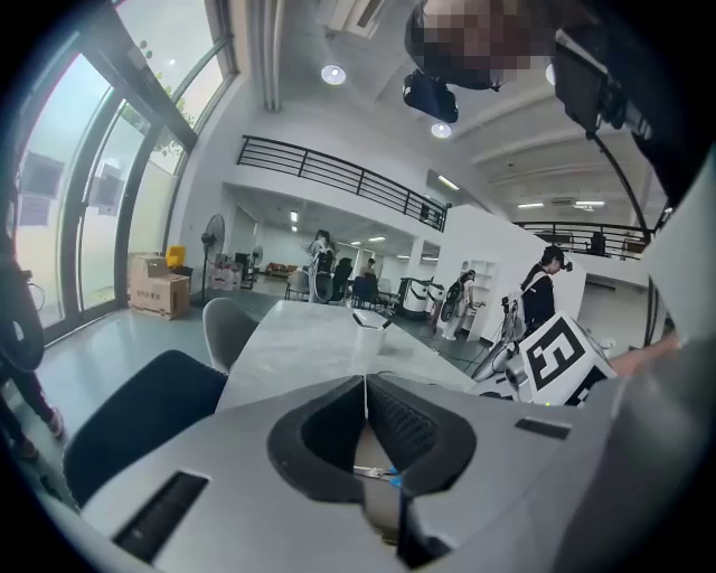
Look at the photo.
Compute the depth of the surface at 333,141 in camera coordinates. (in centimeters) 333.0
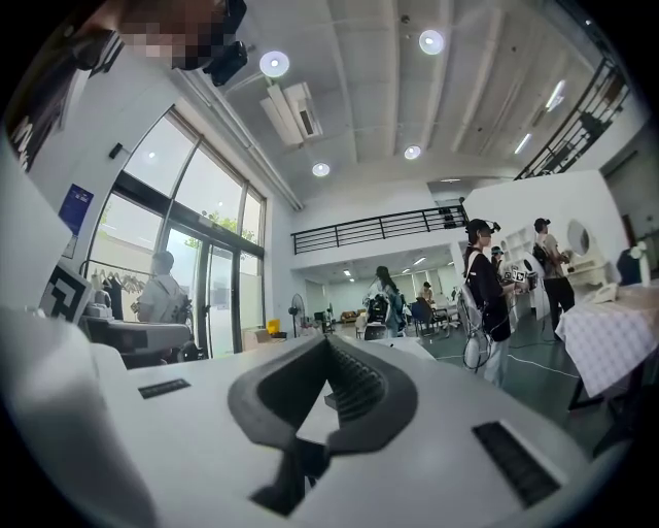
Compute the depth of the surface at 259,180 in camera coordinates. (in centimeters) 362.9
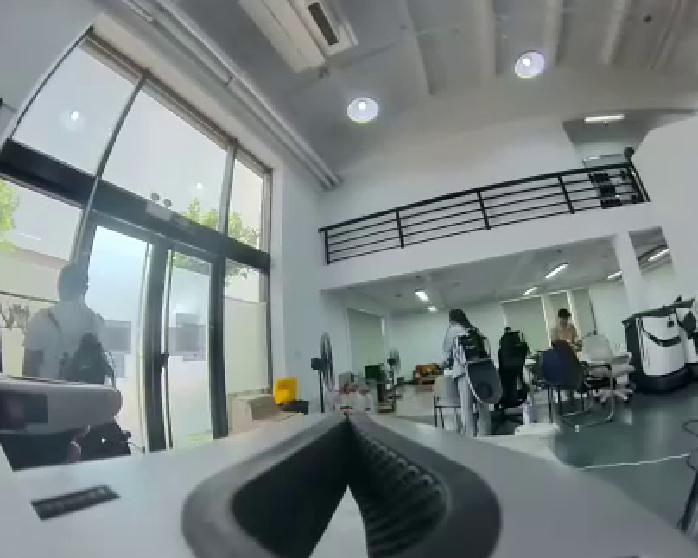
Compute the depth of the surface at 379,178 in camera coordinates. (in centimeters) 486.3
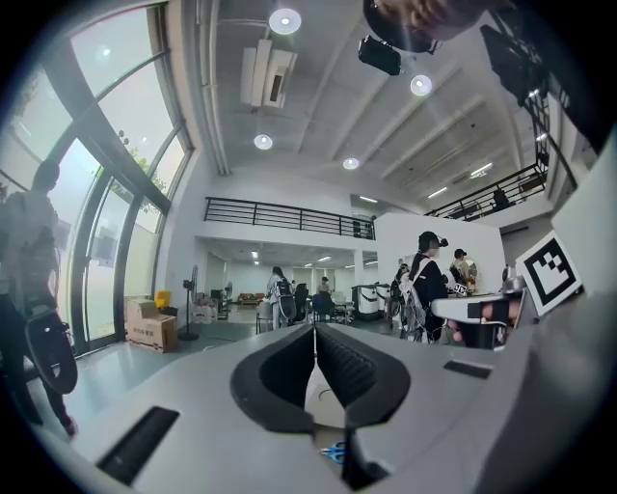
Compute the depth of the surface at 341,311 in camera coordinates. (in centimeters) 313.8
